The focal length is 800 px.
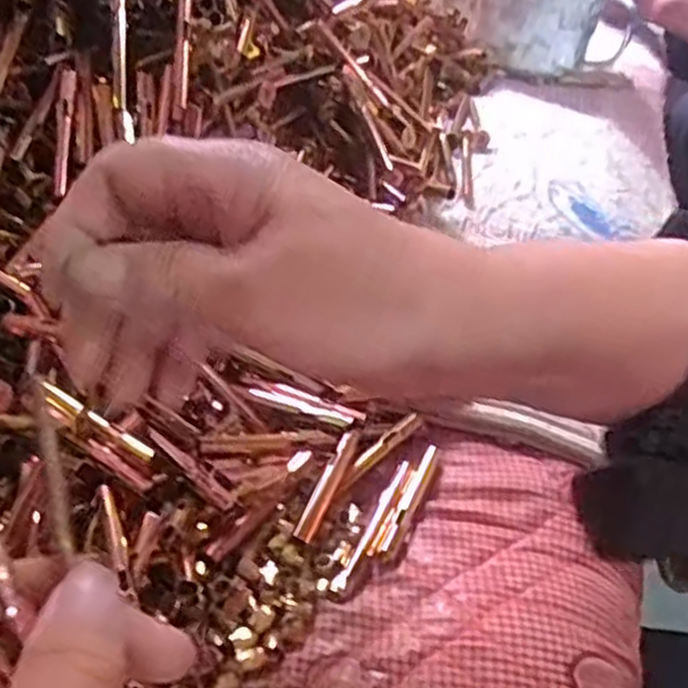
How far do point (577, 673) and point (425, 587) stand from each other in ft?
0.190

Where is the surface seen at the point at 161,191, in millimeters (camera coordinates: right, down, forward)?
(-50, -42, 221)

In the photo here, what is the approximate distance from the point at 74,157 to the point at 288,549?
0.668 feet

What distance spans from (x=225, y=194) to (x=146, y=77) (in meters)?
0.191

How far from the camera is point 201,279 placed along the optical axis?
20.9 centimetres

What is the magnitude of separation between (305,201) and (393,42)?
34.8cm

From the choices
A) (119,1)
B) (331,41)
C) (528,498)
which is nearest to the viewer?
(528,498)

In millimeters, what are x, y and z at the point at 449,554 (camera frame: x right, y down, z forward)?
(40, 80, 300)

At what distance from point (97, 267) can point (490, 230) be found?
0.288 metres

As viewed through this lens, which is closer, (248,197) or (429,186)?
(248,197)

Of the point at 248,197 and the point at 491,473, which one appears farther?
the point at 491,473

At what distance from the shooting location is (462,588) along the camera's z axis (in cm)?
28.6

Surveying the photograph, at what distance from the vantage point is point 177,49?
0.376 metres

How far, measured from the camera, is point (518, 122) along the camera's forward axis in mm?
562

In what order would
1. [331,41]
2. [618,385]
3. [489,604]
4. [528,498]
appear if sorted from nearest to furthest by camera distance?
[618,385] < [489,604] < [528,498] < [331,41]

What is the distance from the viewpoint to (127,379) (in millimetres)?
245

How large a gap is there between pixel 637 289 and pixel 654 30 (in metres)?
0.748

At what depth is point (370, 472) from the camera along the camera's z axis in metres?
0.333

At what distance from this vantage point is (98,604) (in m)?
0.177

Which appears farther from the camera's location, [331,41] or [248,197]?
[331,41]

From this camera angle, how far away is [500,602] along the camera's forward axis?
0.925ft

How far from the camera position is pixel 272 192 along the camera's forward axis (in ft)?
0.705

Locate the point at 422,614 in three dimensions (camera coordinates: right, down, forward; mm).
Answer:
(28, 95, 278)
